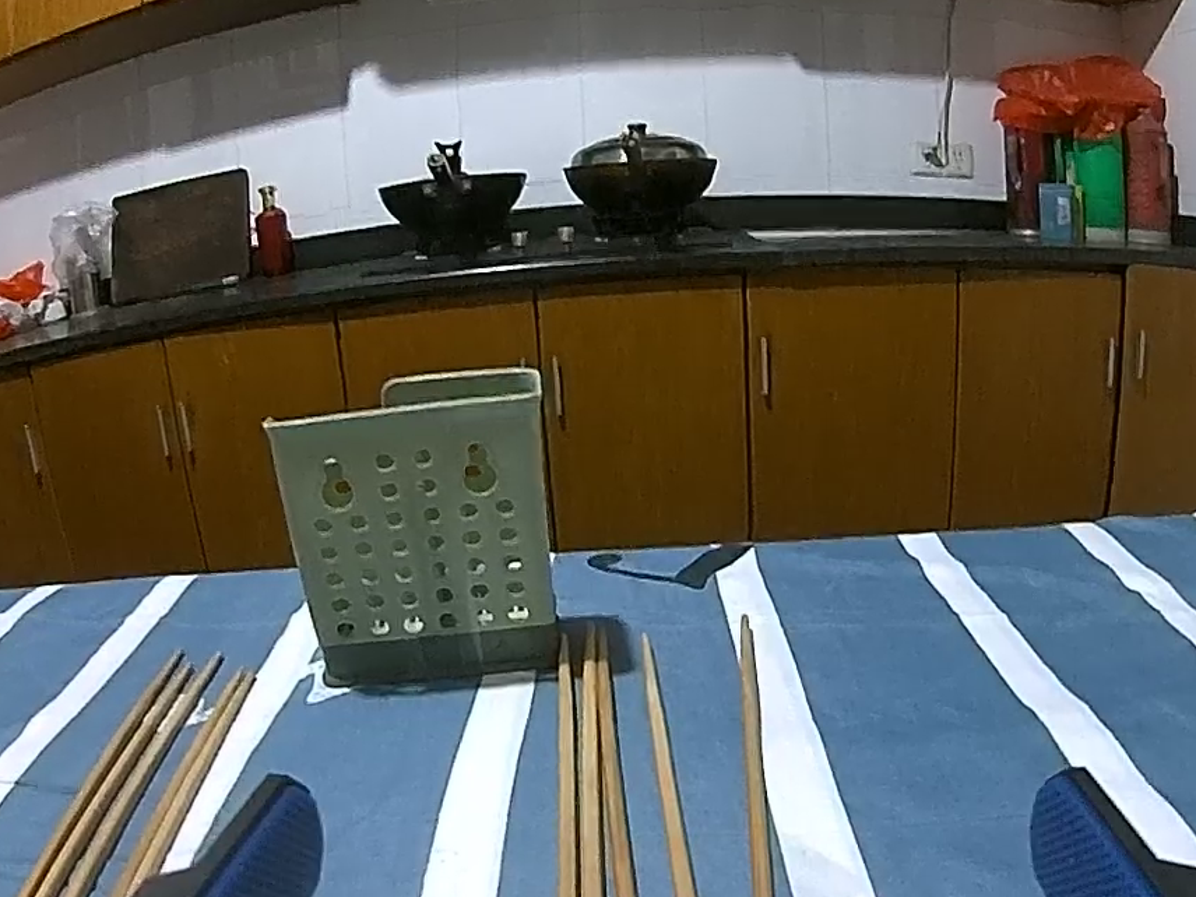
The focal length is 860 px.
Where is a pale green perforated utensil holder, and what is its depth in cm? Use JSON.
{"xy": [418, 500], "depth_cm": 39.7}
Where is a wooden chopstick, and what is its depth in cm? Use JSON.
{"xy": [667, 778], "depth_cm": 34.5}
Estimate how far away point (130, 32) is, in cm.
149.4
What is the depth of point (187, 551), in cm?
162.2
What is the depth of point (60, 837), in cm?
29.0
